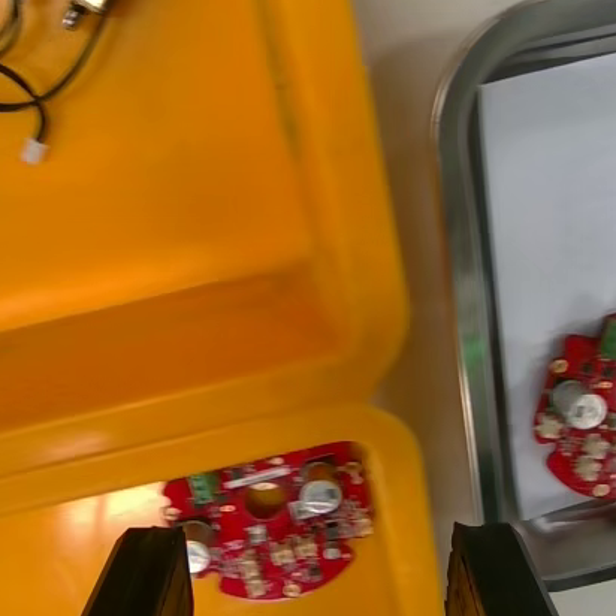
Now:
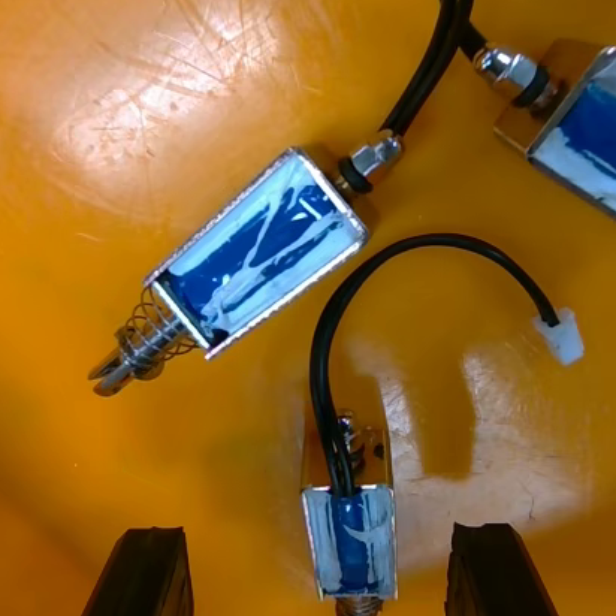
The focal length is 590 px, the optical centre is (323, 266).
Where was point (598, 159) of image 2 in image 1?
out of view
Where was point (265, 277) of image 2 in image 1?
out of view
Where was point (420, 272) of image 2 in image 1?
out of view
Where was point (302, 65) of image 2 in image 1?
out of view
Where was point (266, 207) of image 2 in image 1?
out of view
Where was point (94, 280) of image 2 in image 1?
out of view
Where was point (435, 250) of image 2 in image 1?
out of view
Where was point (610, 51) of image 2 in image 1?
out of view
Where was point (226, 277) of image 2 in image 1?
out of view
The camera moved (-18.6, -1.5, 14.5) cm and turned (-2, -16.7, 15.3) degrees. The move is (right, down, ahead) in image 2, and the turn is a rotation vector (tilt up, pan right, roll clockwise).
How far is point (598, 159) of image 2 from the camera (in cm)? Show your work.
Same point in image 1: out of view, so can't triangulate
Estimated depth ≈ 7.2 cm
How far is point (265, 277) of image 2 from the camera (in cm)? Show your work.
Same point in image 1: out of view, so can't triangulate
Estimated depth ≈ 8.1 cm
